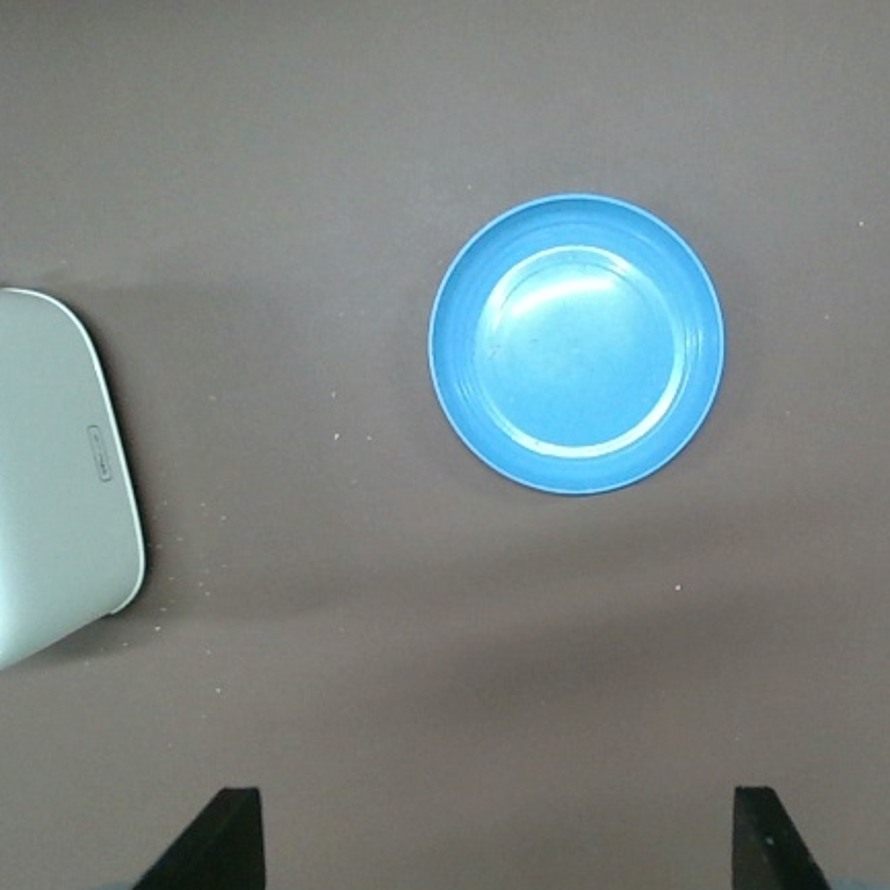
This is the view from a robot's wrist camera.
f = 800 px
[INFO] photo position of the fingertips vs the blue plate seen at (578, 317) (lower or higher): lower
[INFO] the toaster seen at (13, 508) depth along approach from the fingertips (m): 0.274
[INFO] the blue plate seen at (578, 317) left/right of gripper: right
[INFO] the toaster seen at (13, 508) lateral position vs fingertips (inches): left: 11.3
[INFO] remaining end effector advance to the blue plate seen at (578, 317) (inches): 15.8
